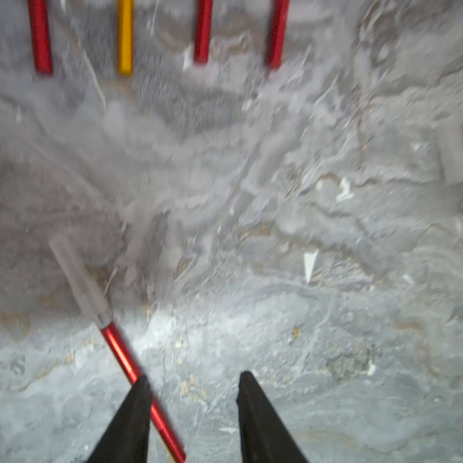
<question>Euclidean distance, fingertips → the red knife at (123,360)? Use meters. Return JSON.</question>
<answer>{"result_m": 0.062}</answer>
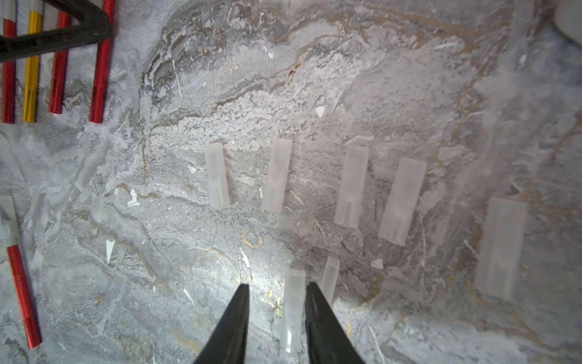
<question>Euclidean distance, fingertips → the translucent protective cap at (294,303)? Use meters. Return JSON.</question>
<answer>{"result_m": 0.041}</answer>
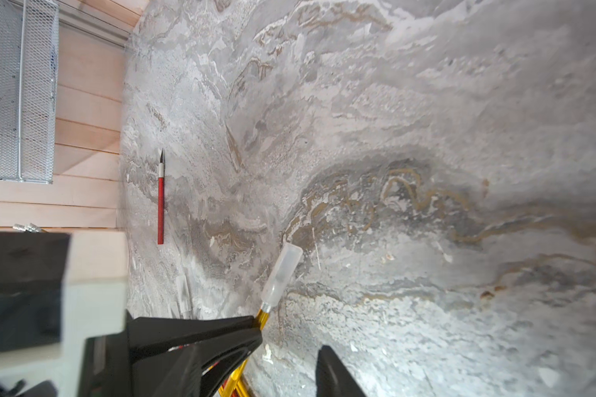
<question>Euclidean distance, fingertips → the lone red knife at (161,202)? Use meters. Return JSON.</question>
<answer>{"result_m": 0.349}</answer>
